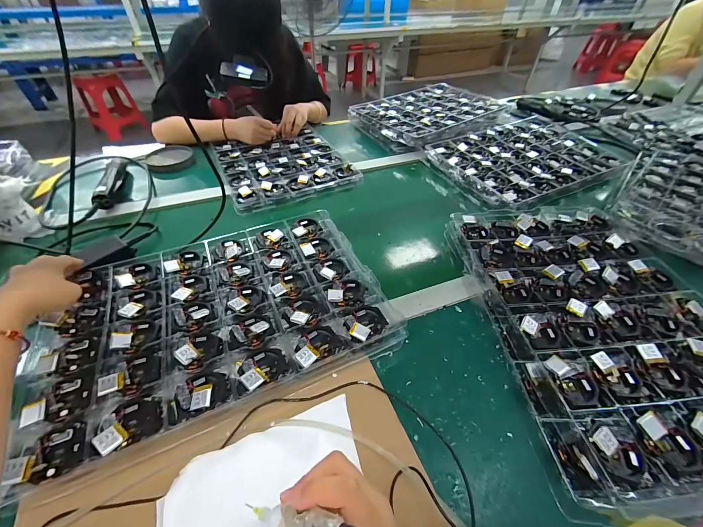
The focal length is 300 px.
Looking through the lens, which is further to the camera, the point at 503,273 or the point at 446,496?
the point at 503,273

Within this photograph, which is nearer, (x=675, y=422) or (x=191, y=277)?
(x=675, y=422)

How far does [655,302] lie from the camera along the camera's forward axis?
1.398 ft

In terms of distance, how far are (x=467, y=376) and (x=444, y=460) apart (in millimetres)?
104

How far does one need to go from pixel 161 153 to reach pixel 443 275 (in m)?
0.769

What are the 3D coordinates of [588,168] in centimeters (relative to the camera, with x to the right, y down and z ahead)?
(57.5, -23.2, 72.1)

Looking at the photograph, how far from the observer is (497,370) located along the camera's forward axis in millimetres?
384

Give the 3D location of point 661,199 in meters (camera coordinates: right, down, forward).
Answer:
(0.623, -0.129, 0.598)

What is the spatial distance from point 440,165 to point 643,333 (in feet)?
1.707

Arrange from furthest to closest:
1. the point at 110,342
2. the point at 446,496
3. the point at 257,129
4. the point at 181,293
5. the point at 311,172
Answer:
the point at 257,129 > the point at 311,172 > the point at 181,293 > the point at 110,342 > the point at 446,496

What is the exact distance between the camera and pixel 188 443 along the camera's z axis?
0.310m

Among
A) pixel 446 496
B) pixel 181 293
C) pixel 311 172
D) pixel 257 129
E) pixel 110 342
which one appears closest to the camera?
pixel 446 496

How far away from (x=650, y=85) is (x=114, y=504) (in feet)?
7.085

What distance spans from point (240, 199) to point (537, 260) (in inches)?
22.97

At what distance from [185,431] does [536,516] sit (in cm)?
35.7

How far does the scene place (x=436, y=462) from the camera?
1.035 ft

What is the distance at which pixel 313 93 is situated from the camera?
105.2 cm

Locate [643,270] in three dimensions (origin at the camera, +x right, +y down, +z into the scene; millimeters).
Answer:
(450, 10, 457)

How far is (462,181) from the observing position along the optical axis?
70.0 cm

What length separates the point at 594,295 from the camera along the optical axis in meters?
0.436

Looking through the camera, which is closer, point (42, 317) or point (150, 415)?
point (150, 415)

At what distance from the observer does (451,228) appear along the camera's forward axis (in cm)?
55.6

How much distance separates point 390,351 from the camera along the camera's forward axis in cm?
40.0
